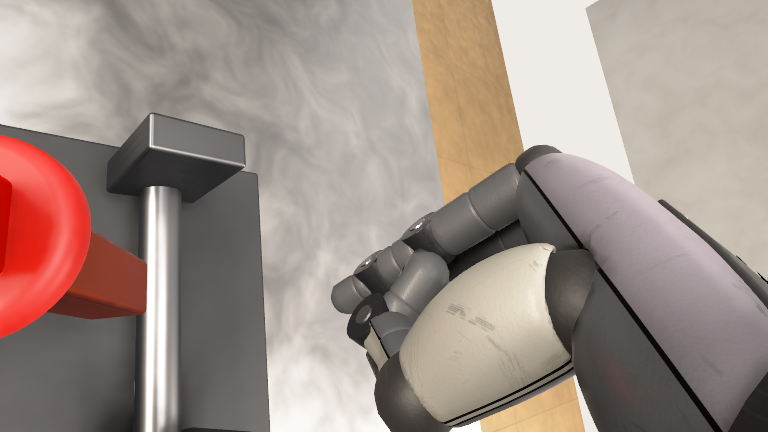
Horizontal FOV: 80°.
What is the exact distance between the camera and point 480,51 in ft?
9.17

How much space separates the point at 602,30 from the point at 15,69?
17.981 ft

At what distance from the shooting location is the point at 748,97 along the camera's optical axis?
3.87 meters

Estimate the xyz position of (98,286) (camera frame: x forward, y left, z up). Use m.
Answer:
(0.130, 0.080, -0.020)

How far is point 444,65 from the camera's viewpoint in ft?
7.98

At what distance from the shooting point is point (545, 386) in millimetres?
80

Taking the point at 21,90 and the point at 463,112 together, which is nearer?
the point at 21,90

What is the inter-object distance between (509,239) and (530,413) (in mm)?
2250

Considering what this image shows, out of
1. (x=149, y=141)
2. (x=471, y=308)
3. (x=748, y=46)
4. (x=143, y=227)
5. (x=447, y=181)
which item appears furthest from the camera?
(x=748, y=46)

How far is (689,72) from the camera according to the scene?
419.6cm

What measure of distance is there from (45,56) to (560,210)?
0.35 metres

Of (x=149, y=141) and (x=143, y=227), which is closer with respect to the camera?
(x=149, y=141)

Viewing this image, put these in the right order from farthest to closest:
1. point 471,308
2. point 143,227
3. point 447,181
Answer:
point 447,181, point 143,227, point 471,308

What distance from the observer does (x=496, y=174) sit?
124mm

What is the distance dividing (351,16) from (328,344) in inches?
14.85

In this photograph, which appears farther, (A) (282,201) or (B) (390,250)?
(A) (282,201)

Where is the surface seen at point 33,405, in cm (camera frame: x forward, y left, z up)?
(19.7, 15.0, -8.1)

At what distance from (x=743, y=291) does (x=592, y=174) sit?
38 millimetres

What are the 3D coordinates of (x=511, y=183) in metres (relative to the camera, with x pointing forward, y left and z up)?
(0.120, -0.033, 0.008)

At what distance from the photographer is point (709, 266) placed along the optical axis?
67 mm

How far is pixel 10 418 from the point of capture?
191 millimetres

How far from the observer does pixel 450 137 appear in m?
2.27

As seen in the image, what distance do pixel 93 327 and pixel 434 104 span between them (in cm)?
215.4
